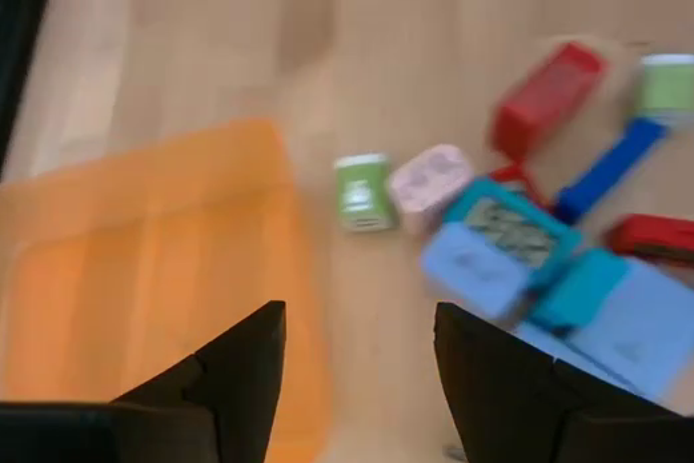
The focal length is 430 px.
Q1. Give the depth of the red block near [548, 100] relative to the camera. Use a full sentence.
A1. In camera coordinates, the red block near [548, 100] has a depth of 23.8 centimeters.

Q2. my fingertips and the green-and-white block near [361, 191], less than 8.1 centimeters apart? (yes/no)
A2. no

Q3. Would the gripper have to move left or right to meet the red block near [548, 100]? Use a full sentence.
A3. From the hand's current position, the red block near [548, 100] is to the right.

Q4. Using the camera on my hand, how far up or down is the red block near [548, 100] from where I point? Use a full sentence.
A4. In the tool frame, the up-or-down offset from the tool line to the red block near [548, 100] is 4.9 centimeters up.

